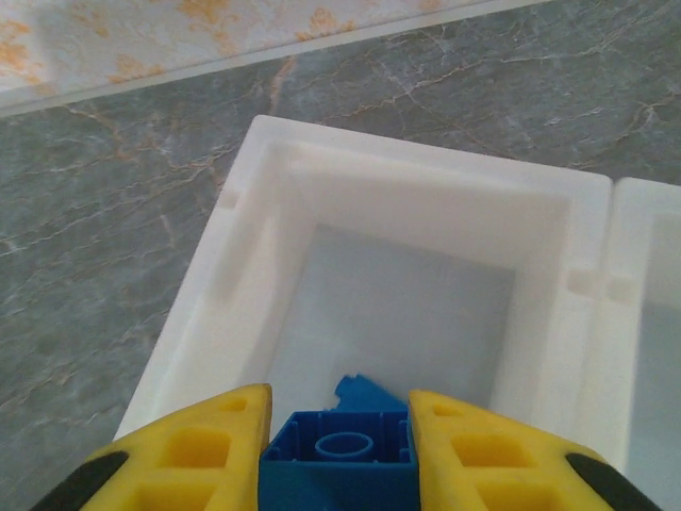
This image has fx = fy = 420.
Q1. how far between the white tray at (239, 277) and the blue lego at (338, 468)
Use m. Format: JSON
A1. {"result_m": 0.090}

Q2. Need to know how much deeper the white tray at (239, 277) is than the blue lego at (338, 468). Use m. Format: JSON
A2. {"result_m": 0.076}

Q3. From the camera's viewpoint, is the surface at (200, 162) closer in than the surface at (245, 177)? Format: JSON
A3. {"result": false}

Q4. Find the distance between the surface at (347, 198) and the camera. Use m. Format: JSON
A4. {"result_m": 0.168}

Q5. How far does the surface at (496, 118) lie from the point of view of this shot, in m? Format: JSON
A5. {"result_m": 0.224}

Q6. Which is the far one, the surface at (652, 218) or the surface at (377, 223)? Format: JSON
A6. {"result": "surface at (377, 223)"}

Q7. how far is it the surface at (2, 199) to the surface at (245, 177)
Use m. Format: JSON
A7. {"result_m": 0.221}

